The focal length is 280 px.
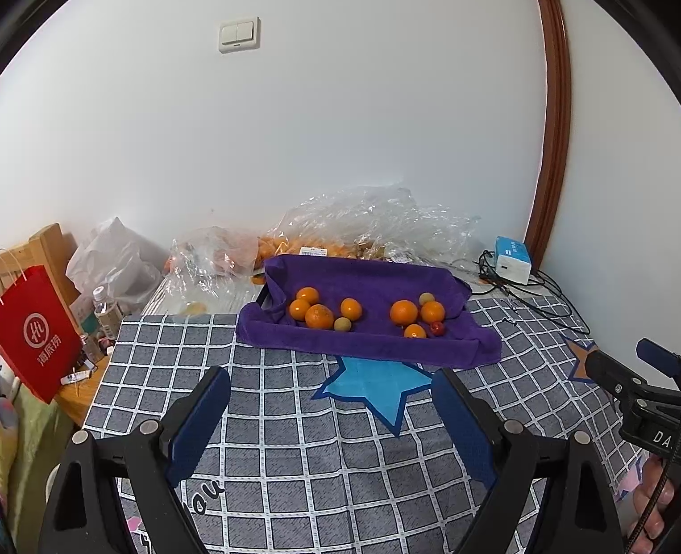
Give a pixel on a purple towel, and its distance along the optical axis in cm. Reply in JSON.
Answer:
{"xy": [380, 346], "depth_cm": 34.6}

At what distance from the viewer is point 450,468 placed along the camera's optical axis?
0.218m

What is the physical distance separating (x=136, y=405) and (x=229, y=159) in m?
0.508

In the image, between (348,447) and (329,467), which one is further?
(348,447)

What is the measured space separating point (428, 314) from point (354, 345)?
0.136 meters

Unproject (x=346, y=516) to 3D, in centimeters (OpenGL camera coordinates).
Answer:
(0.8, -21.4, -17.8)

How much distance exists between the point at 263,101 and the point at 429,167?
39.4cm

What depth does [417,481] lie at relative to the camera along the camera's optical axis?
0.209 meters

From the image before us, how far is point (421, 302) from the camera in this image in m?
0.444

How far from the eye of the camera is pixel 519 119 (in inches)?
20.24

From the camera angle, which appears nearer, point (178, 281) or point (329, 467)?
point (329, 467)

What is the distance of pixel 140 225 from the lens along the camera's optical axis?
1.882ft

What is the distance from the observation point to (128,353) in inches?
12.11

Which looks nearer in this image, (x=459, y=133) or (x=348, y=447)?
(x=348, y=447)

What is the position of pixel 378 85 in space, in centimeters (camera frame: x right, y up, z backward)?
(8.3, 40.8, -47.9)

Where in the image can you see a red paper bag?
(32, 333)

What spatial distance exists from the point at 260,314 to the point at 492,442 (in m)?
0.350

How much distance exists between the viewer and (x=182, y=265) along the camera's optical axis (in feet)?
1.421

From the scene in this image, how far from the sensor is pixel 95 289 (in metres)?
0.429
